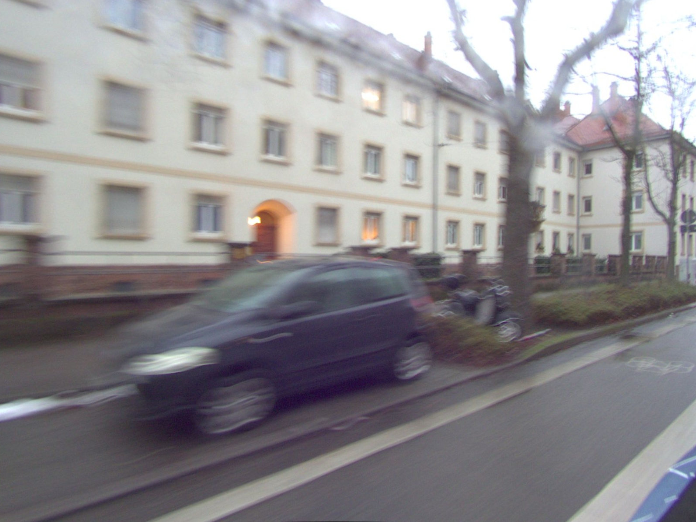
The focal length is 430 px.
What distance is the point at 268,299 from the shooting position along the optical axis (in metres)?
4.17

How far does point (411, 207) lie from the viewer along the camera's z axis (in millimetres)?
21840

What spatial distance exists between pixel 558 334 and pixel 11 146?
13.8 m

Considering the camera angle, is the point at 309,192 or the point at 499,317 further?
the point at 309,192

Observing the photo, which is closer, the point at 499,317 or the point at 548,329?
the point at 499,317

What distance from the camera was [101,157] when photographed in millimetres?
12520

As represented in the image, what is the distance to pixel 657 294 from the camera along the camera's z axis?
498 inches

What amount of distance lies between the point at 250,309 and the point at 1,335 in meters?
4.84

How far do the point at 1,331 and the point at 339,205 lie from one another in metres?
13.6

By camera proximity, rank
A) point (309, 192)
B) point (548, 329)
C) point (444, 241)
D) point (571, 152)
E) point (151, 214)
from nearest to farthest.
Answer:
1. point (548, 329)
2. point (151, 214)
3. point (309, 192)
4. point (444, 241)
5. point (571, 152)

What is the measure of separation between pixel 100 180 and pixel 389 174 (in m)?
12.5

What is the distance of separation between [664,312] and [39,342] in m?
14.4

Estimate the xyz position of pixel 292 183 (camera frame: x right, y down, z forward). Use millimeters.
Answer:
(-2202, -2965, 17043)

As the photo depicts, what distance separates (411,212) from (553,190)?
16357mm

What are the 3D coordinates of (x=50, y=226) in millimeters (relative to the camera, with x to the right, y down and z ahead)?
(-8269, -919, 11747)

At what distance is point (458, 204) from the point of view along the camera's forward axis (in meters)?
24.5

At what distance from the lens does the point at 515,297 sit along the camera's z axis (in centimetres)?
826

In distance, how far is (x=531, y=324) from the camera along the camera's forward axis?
27.2 feet

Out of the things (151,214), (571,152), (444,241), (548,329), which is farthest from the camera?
(571,152)

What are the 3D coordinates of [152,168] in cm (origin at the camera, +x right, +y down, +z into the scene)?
(-621, -281, 1349)

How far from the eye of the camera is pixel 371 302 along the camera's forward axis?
5000 millimetres

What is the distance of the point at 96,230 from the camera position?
12.5 m
